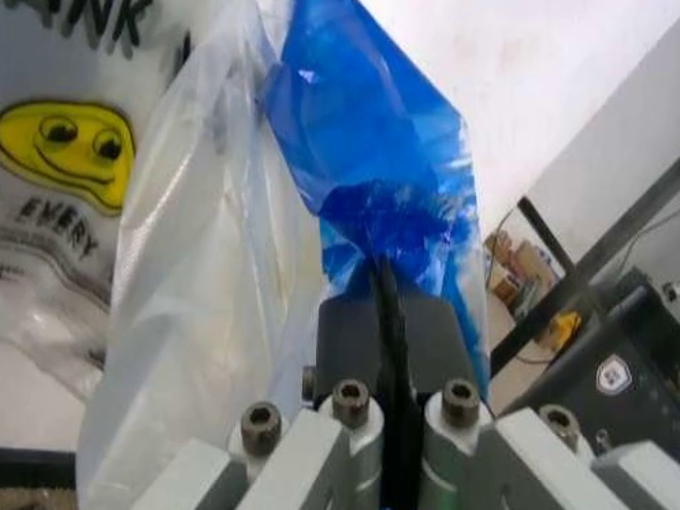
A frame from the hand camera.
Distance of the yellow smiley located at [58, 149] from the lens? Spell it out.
Twelve inches
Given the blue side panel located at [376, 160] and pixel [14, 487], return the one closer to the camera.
The blue side panel located at [376, 160]
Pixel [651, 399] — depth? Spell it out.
Twenty-three inches
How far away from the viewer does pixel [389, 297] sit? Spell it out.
Five inches
